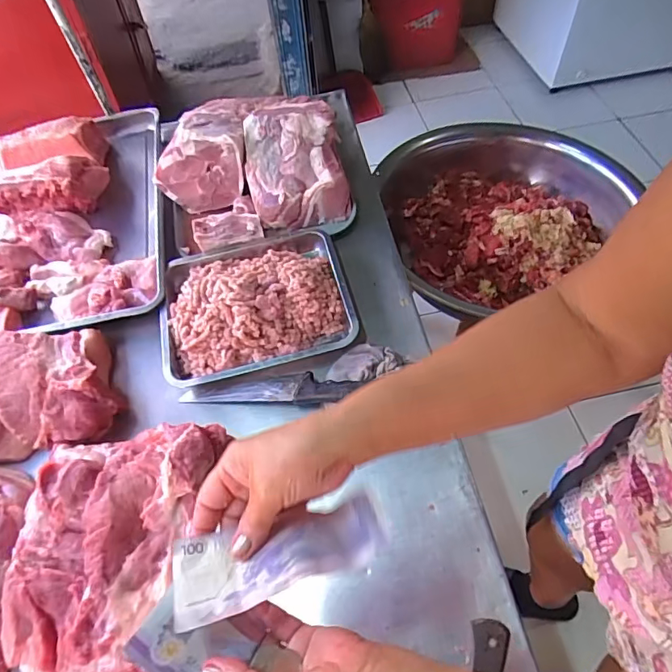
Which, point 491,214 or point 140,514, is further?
point 491,214

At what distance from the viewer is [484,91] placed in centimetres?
231.4

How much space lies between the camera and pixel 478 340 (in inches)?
14.97

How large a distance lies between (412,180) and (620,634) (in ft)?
3.398

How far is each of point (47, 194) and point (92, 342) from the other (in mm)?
367

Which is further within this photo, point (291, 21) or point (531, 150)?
point (291, 21)

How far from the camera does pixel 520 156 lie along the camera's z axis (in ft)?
4.229

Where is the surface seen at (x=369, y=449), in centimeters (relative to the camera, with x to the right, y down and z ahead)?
(2.4, 8.3, 35.3)

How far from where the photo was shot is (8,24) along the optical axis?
1024 mm

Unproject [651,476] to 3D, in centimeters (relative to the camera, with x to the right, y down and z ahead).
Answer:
(22.0, 9.8, 33.7)

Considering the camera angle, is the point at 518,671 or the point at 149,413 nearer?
the point at 518,671

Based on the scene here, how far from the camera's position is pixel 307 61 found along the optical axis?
1945 mm

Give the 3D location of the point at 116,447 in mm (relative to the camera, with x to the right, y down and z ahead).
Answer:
(-300, 153, 662)

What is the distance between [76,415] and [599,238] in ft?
3.637

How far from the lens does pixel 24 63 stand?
1144 millimetres

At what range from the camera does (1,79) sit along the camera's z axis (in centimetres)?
122.5

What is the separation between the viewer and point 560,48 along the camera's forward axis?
2.055 meters

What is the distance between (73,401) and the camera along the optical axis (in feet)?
2.243

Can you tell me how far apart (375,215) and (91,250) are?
21.15 inches

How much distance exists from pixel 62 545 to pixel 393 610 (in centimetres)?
40.4

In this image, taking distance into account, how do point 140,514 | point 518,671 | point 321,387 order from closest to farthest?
point 518,671
point 140,514
point 321,387

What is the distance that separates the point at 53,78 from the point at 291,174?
74.4cm

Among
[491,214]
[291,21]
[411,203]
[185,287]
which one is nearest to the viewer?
[185,287]
